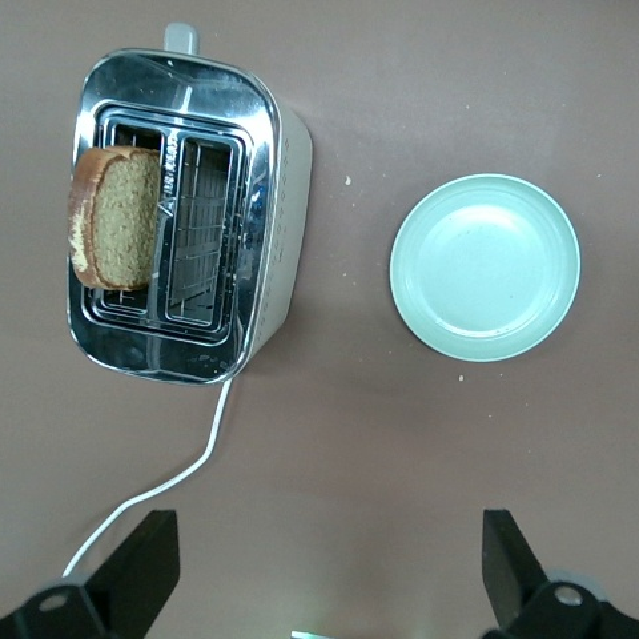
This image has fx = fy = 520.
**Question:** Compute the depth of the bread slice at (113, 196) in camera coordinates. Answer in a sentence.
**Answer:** Measured from the camera, the bread slice at (113, 196) is 359 mm away.

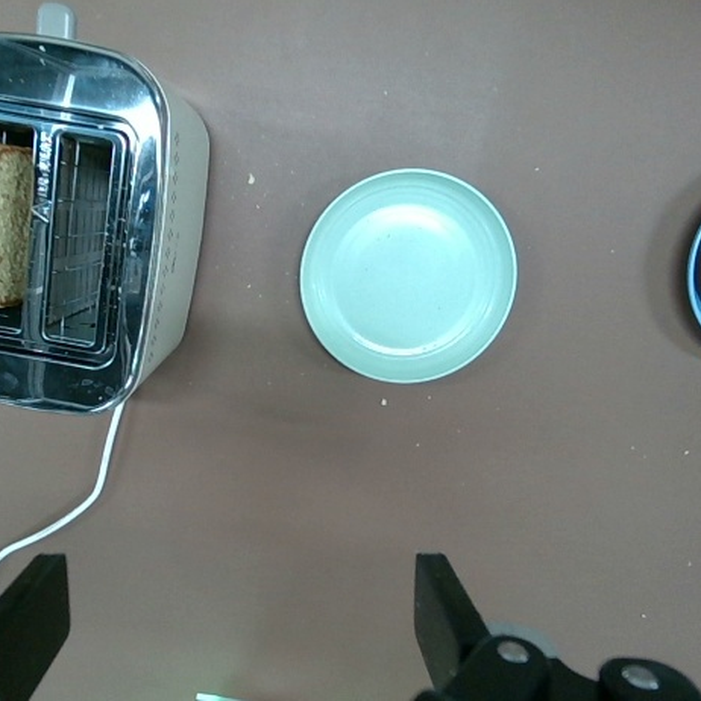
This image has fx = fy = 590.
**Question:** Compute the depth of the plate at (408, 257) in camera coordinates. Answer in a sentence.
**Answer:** Measured from the camera, the plate at (408, 257) is 555 mm away.

